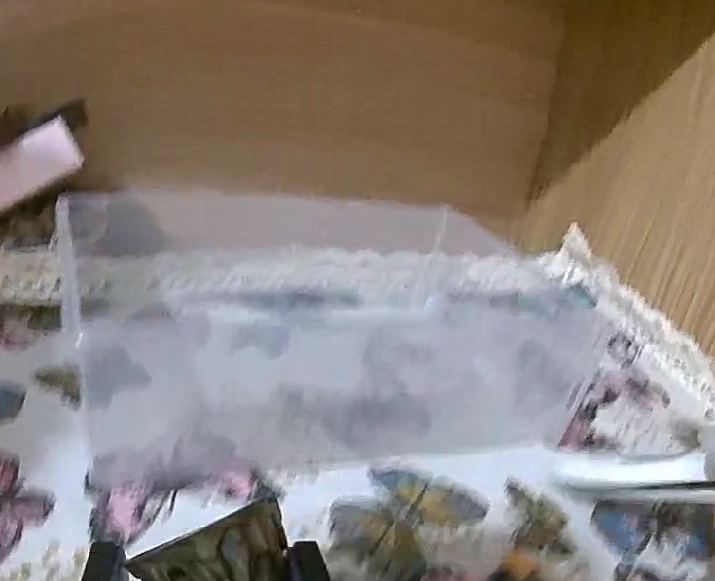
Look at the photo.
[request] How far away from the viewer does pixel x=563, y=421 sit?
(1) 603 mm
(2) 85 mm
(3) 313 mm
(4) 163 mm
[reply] 3
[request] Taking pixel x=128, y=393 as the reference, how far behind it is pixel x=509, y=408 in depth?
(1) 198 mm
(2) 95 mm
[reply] 2
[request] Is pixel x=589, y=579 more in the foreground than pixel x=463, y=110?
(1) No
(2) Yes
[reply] 2
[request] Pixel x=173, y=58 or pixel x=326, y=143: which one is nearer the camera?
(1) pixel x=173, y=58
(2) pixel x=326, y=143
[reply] 1
